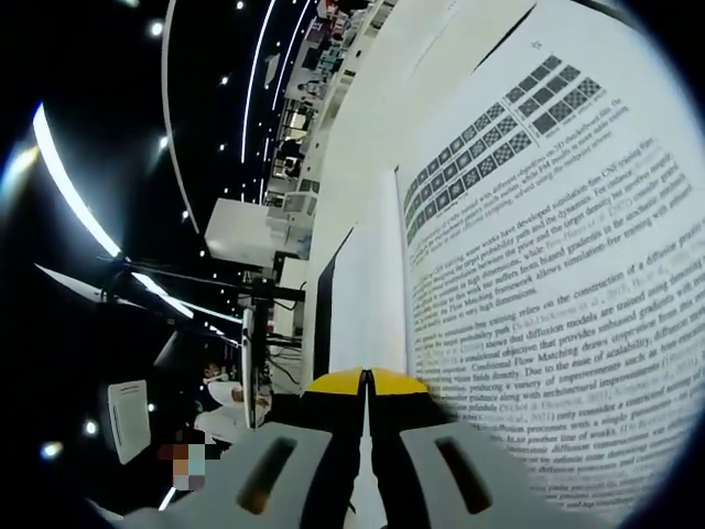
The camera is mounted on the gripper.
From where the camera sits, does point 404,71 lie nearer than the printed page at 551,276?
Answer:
No
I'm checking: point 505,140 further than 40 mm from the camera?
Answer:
Yes
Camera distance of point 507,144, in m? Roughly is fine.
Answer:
Close to 0.07 m.
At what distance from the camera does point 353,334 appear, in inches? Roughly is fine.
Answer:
Its depth is about 8 in.
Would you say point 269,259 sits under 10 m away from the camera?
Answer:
Yes
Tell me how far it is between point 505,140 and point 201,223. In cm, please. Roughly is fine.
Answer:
~503 cm
